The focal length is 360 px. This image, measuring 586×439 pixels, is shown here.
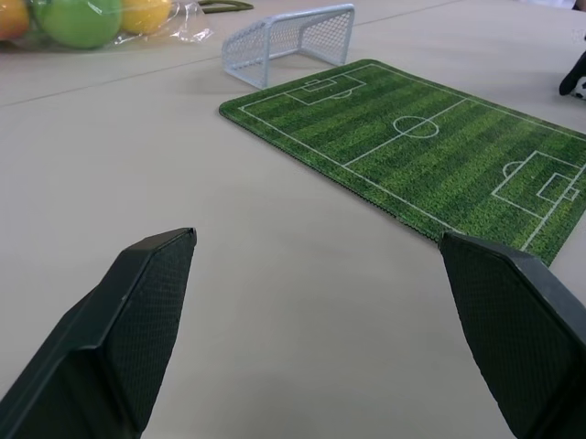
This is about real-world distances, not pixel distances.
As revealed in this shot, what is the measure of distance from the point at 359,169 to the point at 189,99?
6.00 inches

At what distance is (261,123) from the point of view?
255 millimetres

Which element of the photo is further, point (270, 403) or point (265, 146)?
point (265, 146)

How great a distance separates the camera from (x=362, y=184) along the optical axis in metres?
0.206

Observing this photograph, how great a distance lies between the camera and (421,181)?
0.693 feet

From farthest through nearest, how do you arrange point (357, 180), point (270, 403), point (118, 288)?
point (357, 180) > point (270, 403) > point (118, 288)

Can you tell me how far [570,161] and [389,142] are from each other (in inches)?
4.84

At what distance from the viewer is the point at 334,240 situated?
173 millimetres

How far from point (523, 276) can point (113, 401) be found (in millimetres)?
78

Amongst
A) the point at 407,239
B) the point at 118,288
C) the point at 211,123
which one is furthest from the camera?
the point at 211,123

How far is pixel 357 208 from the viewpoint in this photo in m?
0.193

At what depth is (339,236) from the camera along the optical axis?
6.91 inches

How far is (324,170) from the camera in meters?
0.215

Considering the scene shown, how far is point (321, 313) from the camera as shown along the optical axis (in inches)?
5.56

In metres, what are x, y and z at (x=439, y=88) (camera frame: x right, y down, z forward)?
(0.136, -0.122, 0.327)

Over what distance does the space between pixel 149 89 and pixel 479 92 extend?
0.954ft

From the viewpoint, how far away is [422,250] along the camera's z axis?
0.562ft

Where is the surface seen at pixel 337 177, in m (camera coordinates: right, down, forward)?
(0.027, -0.025, 0.210)

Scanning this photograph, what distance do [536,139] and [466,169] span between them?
83 mm

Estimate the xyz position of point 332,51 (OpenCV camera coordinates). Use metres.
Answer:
(0.044, -0.181, 0.381)

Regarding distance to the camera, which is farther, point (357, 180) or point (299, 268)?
point (357, 180)

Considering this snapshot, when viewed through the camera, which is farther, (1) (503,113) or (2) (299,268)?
(1) (503,113)

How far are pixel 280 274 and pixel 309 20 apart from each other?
0.811 ft
